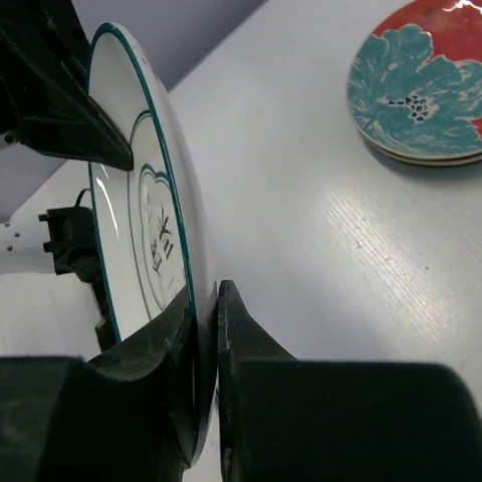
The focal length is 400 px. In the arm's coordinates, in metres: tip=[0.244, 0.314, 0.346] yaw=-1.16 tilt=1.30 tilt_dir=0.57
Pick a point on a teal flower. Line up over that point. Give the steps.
Teal flower: pixel (416, 104)
Spot straight below the gripper: (376, 358)
Offset right in the image ≈ 0.085 m
Offset up in the image ≈ 0.264 m
Image right, in the arm's axes = (cos(yaw), sin(yaw)) = (cos(-1.16), sin(-1.16)) = (0.399, -0.917)
Image up, in the arm's axes = (-sin(yaw), cos(yaw)) = (0.917, 0.399)
Move = offset right × image right + offset up × image up = 0.085 × (0.399, -0.917) + 0.264 × (0.917, 0.399) = (0.276, 0.027) m
Goal = tip + move = (0.244, 0.314) + (0.276, 0.027) = (0.520, 0.341) m
Length of the move = √(0.276² + 0.027²) = 0.277 m
Already lined up (within 0.02 m)? 0.277 ≥ 0.02, so no
